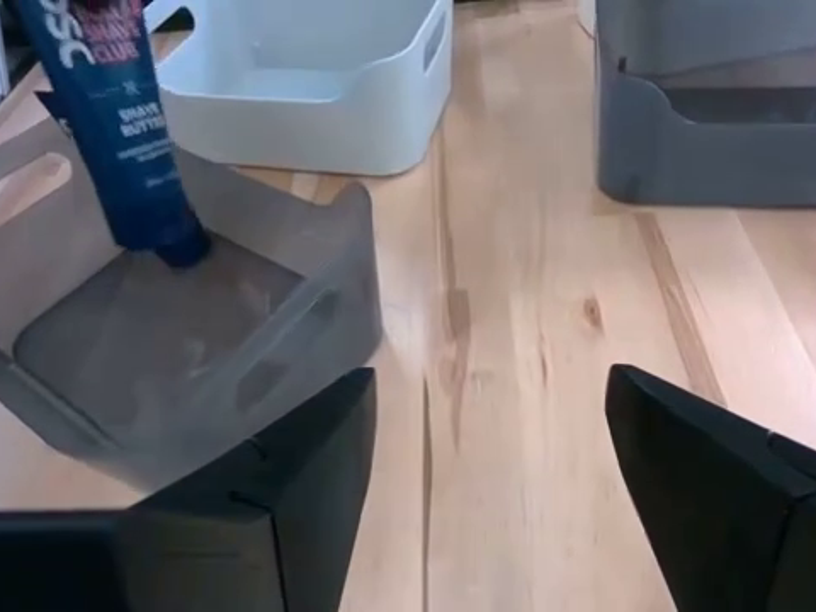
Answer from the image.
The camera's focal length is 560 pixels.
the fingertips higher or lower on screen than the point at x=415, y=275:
Lower.
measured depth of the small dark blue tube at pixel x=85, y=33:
17.4 cm.
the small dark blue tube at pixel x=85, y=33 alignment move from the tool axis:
12.7 cm left; 7.4 cm up.
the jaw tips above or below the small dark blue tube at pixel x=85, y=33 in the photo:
Below.
